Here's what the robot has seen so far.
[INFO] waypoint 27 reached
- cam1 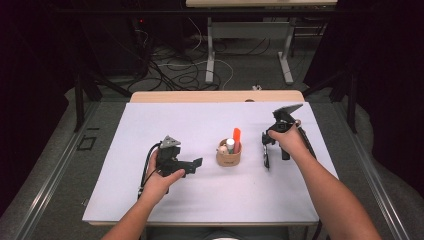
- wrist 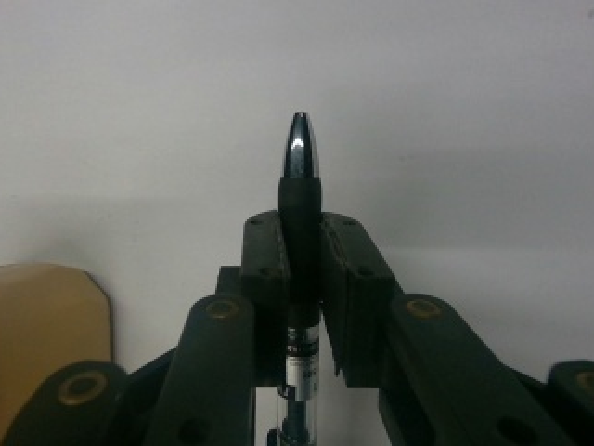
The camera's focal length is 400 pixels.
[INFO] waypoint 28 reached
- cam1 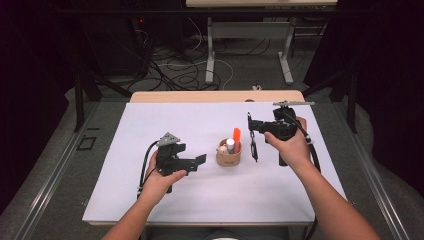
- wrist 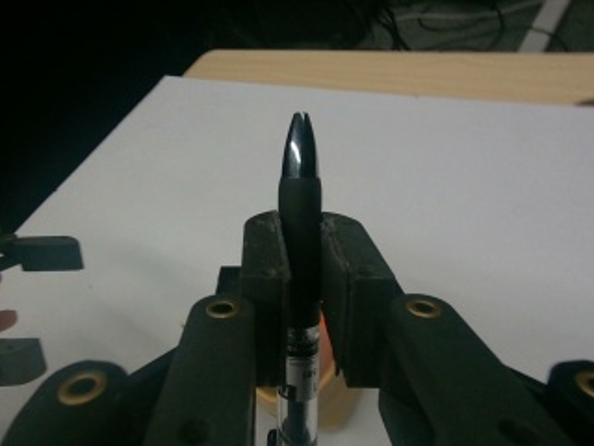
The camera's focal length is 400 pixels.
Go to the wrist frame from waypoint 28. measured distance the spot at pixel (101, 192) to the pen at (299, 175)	46.3 cm
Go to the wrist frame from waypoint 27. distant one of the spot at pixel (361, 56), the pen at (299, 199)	The spot at pixel (361, 56)
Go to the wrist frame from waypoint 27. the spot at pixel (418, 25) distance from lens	12.4 cm
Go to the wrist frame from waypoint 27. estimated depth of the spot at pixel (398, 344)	6.6 cm
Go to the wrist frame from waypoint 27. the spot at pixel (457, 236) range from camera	12.3 cm
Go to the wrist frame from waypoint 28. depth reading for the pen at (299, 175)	8.8 cm
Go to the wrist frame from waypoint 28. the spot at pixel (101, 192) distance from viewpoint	48.1 cm
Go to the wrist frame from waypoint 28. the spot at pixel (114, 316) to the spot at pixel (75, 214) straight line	18.2 cm
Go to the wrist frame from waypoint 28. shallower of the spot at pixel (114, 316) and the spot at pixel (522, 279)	The spot at pixel (522, 279)
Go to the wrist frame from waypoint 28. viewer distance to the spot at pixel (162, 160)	48.1 cm
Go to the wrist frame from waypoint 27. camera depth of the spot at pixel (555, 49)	11.3 cm
